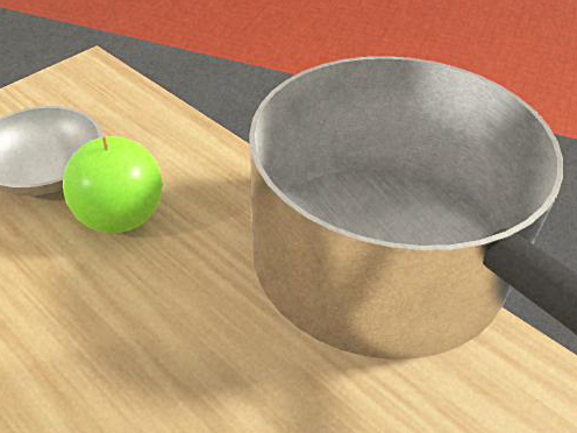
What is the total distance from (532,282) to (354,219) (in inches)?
6.61

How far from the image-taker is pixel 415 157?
0.488m

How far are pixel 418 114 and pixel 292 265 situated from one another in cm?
16.0

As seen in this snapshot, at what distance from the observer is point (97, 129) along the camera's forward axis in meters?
0.491

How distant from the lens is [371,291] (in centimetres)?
34.8

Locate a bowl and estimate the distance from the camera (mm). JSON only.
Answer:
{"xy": [31, 148], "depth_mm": 505}

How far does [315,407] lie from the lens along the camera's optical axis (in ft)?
1.197

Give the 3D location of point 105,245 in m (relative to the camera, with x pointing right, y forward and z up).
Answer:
(-0.123, 0.443, -0.019)

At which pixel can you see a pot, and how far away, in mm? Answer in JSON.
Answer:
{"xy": [436, 189], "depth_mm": 491}

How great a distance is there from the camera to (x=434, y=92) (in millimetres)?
450

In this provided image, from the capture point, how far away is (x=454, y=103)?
0.448 m

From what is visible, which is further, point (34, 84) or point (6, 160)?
point (34, 84)

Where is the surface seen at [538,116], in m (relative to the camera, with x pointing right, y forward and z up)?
(0.143, 0.401, 0.057)

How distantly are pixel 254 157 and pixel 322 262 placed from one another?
68 mm

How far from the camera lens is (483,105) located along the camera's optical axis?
17.12 inches

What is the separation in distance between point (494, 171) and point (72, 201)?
27.1 centimetres

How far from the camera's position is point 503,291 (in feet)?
1.258
